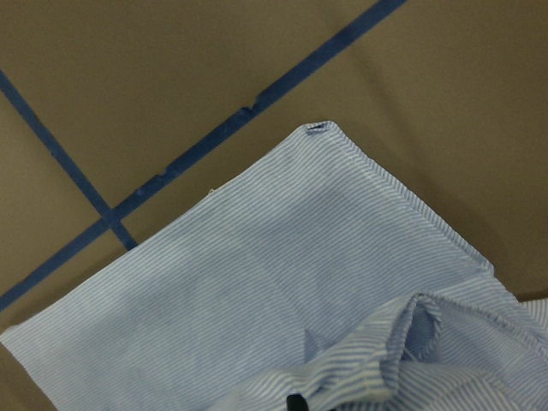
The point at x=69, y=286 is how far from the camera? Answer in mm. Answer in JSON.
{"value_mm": 306}
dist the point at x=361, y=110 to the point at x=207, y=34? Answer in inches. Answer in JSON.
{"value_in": 4.2}
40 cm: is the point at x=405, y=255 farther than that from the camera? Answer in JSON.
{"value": false}
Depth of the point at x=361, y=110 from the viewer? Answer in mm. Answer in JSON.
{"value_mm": 243}
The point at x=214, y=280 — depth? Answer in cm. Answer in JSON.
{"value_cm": 27.2}
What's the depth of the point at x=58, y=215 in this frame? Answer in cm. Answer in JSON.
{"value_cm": 29.2}
